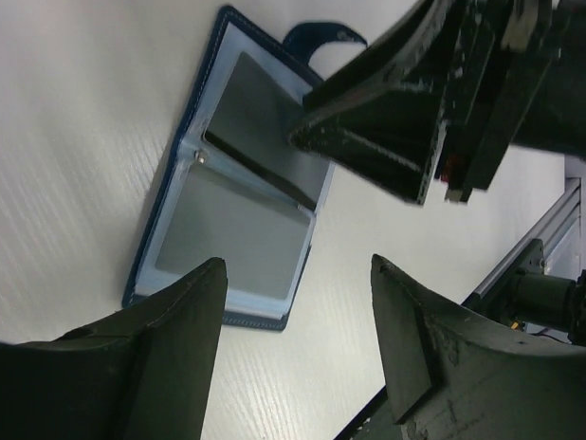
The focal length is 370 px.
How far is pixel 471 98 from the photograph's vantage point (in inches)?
5.00

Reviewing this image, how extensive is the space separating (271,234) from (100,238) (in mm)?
89

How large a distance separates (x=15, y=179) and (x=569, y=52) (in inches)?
8.11

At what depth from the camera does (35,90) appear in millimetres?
142

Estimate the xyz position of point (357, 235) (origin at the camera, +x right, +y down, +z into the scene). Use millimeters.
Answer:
(47, 12, 273)

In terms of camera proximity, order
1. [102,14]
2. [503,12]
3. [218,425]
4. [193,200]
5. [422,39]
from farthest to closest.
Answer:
[218,425]
[193,200]
[102,14]
[422,39]
[503,12]

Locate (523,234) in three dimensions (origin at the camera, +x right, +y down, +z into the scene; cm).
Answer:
(31.4, 2.0, 49.8)

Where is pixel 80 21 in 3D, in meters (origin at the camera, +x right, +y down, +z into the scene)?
(-0.086, -0.081, 0.149)

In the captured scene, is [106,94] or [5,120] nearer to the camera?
[5,120]

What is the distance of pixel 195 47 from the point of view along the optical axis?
0.181m

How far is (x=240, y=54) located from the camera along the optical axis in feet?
0.634

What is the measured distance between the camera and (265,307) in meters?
0.219

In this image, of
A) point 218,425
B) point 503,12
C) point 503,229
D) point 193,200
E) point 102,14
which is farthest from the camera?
point 503,229

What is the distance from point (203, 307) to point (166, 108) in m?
0.106

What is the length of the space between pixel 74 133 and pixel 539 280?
1.627 feet

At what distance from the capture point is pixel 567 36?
0.409ft

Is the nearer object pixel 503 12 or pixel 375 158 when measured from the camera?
pixel 503 12

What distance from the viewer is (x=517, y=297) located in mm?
448

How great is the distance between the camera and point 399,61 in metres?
0.142

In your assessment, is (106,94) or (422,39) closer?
(422,39)

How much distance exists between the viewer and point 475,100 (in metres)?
0.135

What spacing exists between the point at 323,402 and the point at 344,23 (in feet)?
0.870

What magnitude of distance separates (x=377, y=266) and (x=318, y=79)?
142 mm
